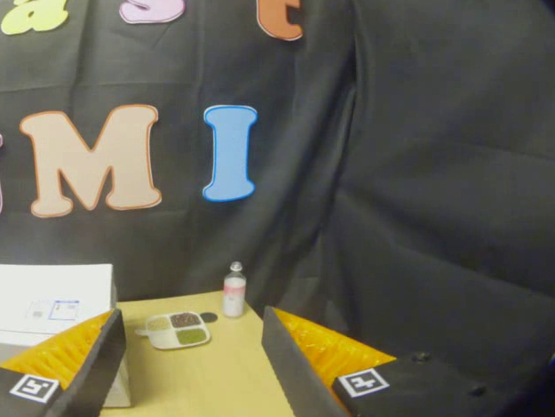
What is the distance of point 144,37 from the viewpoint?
1.779 feet

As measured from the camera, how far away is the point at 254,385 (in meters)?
0.506

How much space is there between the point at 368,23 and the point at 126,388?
1334mm

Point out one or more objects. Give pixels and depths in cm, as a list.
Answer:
- divided dish (175, 329): 64.8 cm
- bottle (233, 291): 71.5 cm

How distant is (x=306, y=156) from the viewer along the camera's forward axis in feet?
2.798

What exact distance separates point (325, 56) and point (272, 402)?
1073 millimetres

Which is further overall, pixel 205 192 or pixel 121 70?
pixel 205 192

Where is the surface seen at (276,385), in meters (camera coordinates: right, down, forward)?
(0.034, 0.433, 0.511)

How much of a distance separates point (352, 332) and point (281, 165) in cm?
71.5

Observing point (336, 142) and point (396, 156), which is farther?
point (336, 142)

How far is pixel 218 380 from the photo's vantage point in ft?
1.674

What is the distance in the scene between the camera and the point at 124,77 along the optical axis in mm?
549

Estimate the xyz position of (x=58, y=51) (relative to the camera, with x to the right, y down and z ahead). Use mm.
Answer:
(-502, -450, 435)

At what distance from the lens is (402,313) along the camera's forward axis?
74.8cm

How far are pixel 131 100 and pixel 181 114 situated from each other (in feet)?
0.436

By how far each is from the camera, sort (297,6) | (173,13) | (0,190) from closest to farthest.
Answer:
(0,190) → (173,13) → (297,6)

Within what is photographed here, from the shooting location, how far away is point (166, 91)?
61.1 cm

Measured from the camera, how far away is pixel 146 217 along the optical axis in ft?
2.256
